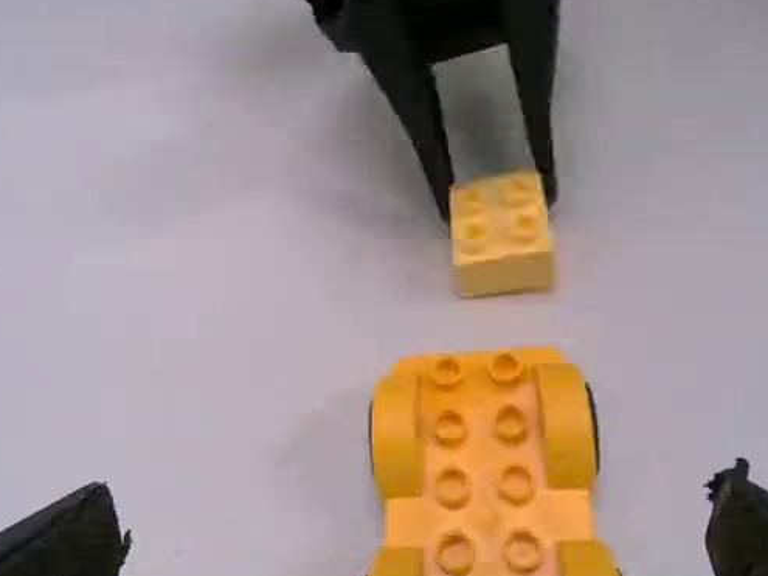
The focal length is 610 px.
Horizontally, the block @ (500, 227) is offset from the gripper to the right.
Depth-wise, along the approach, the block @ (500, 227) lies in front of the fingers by 122 mm.
